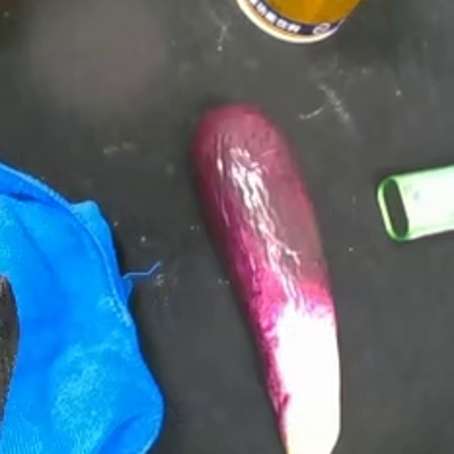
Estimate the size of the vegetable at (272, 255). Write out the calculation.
Real span ≈ 14.9 cm
Opposite edges: (222, 107), (336, 441)
Apparent span = √((336 - 222)² + (441 - 107)²) = 353 px
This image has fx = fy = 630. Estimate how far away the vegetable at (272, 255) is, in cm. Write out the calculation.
Depth = focal length · real span / apparent span = 630 · 14.9 / 353 = 26.6 cm
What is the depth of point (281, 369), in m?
0.258
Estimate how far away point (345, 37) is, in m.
0.325
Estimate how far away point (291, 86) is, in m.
0.310
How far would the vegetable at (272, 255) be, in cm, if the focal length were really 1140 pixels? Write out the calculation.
Depth = focal length · real span / apparent span = 1140 · 14.9 / 353 = 48.1 cm
